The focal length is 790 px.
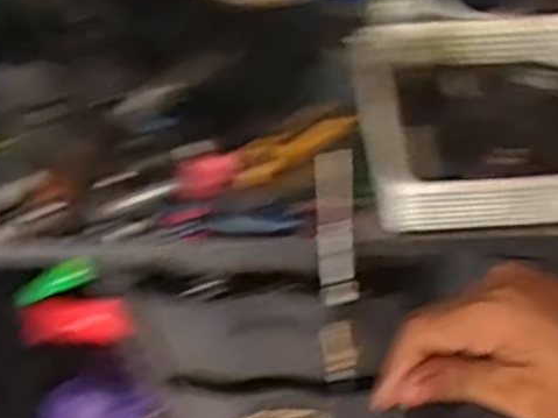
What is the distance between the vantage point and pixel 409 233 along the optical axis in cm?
79.2

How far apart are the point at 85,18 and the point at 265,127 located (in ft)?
0.797

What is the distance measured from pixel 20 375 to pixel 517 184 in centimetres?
97.7

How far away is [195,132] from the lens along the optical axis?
89.9cm

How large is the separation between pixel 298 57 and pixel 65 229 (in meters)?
0.348

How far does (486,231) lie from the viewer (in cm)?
78.3

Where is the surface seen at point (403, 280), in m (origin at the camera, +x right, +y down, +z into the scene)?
(0.128, 0.073, 0.807)

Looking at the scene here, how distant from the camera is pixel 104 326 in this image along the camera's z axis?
4.480ft

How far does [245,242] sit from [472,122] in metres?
0.287

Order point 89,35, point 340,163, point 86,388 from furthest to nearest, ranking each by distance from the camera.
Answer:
point 86,388, point 89,35, point 340,163

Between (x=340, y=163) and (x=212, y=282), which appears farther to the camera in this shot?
(x=212, y=282)

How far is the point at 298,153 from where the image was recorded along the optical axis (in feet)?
2.793

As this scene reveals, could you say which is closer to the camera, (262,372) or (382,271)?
(382,271)

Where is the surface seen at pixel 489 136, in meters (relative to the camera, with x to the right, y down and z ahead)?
(0.232, -0.080, 0.864)

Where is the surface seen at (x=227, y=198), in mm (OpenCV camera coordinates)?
(-55, -11, 871)

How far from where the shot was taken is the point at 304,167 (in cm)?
85.8

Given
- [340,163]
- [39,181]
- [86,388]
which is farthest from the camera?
[86,388]

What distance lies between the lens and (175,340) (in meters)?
0.940

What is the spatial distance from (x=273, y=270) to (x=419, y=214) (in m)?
0.166

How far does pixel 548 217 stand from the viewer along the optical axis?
0.769 metres

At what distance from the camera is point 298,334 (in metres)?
0.893

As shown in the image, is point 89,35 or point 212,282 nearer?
point 212,282

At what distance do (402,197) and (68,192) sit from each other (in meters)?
0.342
